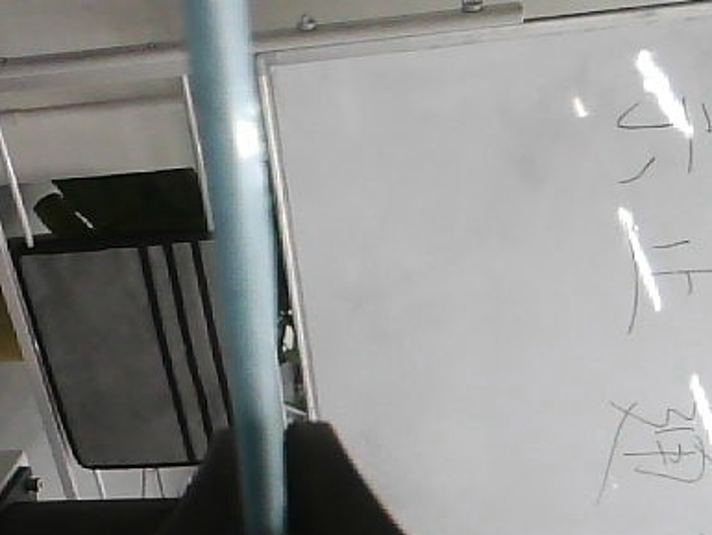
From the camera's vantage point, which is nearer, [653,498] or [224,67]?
[224,67]

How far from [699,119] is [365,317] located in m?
0.451

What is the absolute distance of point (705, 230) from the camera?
112.7cm

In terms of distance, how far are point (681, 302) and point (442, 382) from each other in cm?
30.4

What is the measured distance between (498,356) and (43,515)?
83.7 cm

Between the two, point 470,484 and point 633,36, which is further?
point 470,484

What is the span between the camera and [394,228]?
3.716 feet

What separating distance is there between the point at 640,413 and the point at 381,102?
52.4cm

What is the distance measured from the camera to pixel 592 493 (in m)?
1.266

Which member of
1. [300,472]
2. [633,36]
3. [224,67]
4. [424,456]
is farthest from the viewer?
[424,456]

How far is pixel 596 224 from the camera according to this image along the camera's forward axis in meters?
1.126

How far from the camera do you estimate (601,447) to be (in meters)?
1.238

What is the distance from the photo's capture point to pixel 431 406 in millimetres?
1223

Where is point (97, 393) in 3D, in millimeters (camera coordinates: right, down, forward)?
(-354, 172, 1225)

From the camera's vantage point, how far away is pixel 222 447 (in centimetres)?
10.6

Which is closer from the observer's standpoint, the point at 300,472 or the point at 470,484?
the point at 300,472

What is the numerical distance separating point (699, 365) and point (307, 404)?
1.621 ft

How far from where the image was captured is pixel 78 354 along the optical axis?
3.945 ft

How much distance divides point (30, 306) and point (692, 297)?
835 millimetres

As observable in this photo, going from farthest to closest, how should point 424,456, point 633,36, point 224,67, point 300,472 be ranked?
point 424,456
point 633,36
point 300,472
point 224,67

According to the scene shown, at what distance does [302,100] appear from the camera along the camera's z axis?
1.075 meters

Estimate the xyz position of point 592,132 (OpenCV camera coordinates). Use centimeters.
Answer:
(27.0, -15.7, 108.6)

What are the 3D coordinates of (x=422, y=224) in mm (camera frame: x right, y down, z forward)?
(80, -53, 1130)
